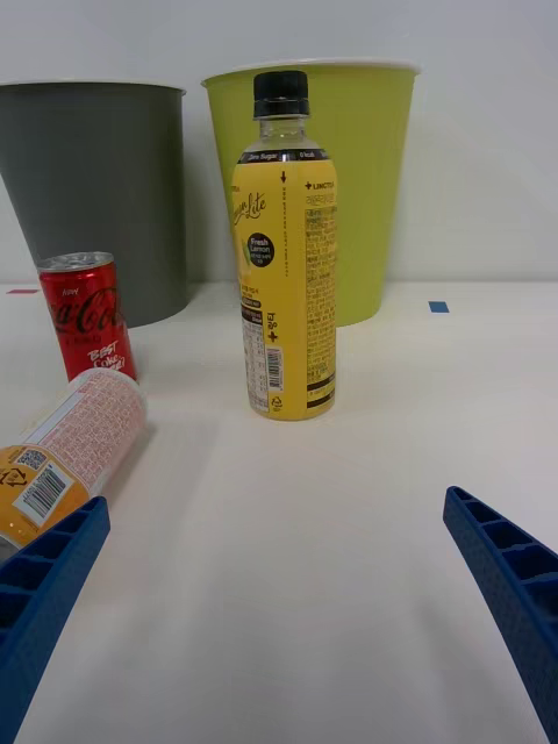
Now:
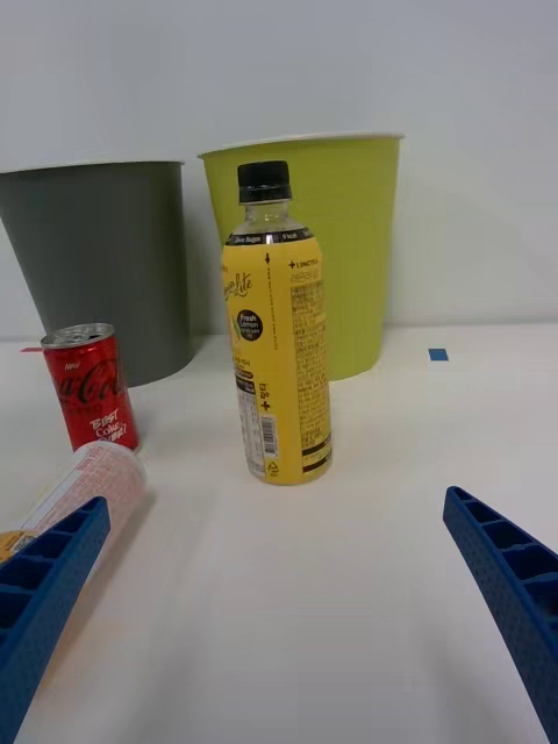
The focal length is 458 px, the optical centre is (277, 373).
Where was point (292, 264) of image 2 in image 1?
[308, 185]
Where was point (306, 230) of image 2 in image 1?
[323, 151]
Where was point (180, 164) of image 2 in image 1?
[182, 93]
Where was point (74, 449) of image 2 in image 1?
[71, 379]
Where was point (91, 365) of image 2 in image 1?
[89, 292]
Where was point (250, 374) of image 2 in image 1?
[258, 303]
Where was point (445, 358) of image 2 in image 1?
[446, 311]
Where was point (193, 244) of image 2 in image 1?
[191, 185]
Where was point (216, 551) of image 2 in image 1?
[220, 480]
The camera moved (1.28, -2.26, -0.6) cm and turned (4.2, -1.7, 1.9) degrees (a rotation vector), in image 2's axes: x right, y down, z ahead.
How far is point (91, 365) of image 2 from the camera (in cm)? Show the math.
In image 1: (89, 292)
Lens distortion: small
Corrected for the turn = (89, 292) rotated by (-4.2, 1.7, -1.9) degrees = (104, 333)
Shift in y = 333 − 365 = -32 px
Pixels from centre = 333 − 373 = -40 px
Depth = (focal length × move down − pixels from centre × move ahead) / shift = (458 × (-2.26) − (-40) × (-0.6)) / (-32) = (-1035.08 − 24) / (-32) = -1059.08 / (-32) = 33.1 cm
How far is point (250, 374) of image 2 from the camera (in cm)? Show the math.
In image 1: (258, 303)
Lens distortion: small
Corrected for the turn = (258, 303) rotated by (-4.2, 1.7, -1.9) degrees = (270, 338)
Shift in y = 338 − 374 = -36 px
Pixels from centre = 338 − 373 = -35 px
Depth = (focal length × move down − pixels from centre × move ahead) / shift = (458 × (-2.26) − (-35) × (-0.6)) / (-36) = (-1035.08 − 21) / (-36) = -1056.08 / (-36) = 29.3 cm
